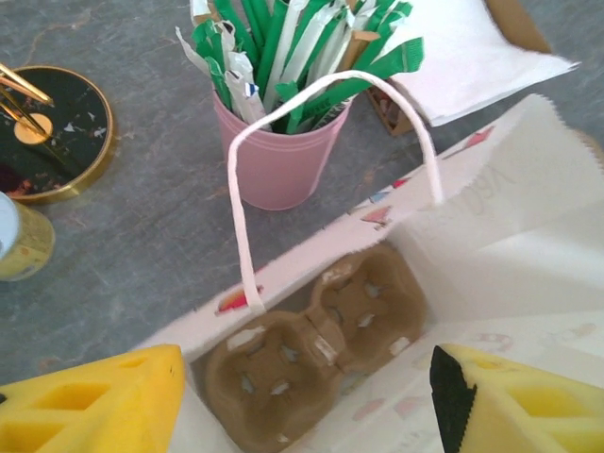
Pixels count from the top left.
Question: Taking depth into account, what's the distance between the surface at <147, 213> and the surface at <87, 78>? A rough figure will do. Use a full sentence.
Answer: Taking depth into account, the surface at <147, 213> and the surface at <87, 78> are 17 centimeters apart.

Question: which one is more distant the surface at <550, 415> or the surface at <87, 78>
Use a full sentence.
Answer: From the camera's viewpoint, the farther of the surface at <550, 415> and the surface at <87, 78> is the surface at <87, 78>.

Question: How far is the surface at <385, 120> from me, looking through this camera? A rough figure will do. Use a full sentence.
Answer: The surface at <385, 120> sits 45 centimeters from the camera.

